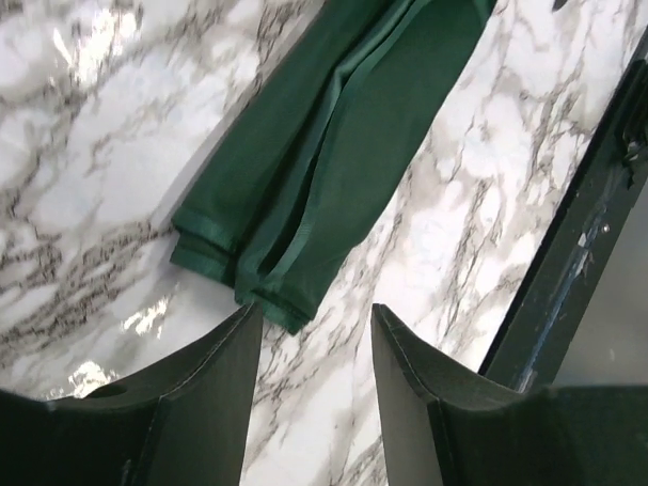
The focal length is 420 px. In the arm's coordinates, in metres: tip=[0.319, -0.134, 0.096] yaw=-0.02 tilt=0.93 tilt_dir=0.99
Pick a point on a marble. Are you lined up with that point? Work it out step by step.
Marble: at (115, 95)
Going straight down, the gripper lands at: (251, 290)
Gap right in the image ≈ -0.050 m
Gap up in the image ≈ 0.084 m
Image right, in the arm's axes = (cos(yaw), sin(yaw)) = (cos(-0.02), sin(-0.02)) = (1.000, -0.020)
Image up, in the arm's axes = (-sin(yaw), cos(yaw)) = (0.020, 1.000)
Move = gap right × image right + gap up × image up = -0.050 × (1.000, -0.020) + 0.084 × (0.020, 1.000) = (-0.048, 0.085) m
Goal = tip + move = (0.319, -0.134) + (-0.048, 0.085) = (0.271, -0.049) m
Distance to move = √((-0.048)² + 0.085²) = 0.098 m
Lined up (within 0.02 m)? 0.098 ≥ 0.02, so no
